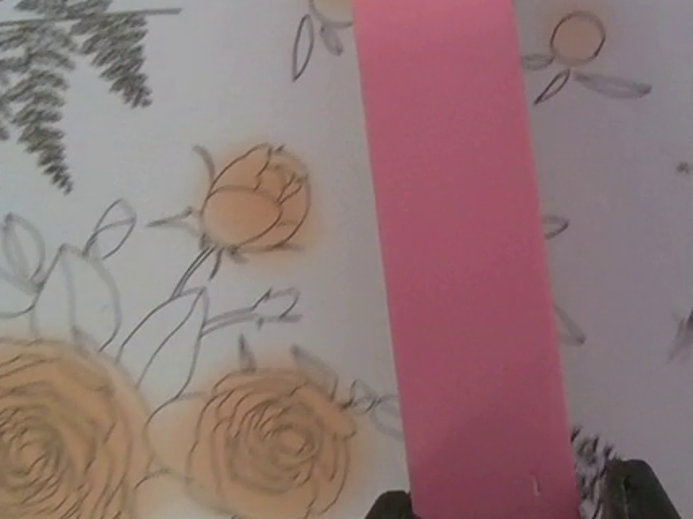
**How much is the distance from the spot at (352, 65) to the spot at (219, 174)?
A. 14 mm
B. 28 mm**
B.

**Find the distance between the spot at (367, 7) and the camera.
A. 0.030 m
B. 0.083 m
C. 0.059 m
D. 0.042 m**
B.

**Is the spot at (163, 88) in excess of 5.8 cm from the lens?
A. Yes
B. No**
A.

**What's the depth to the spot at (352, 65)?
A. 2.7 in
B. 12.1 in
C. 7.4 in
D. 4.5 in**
D.

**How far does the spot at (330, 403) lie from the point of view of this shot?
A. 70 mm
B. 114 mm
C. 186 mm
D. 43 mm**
B.

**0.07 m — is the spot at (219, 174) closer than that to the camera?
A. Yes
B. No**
B.

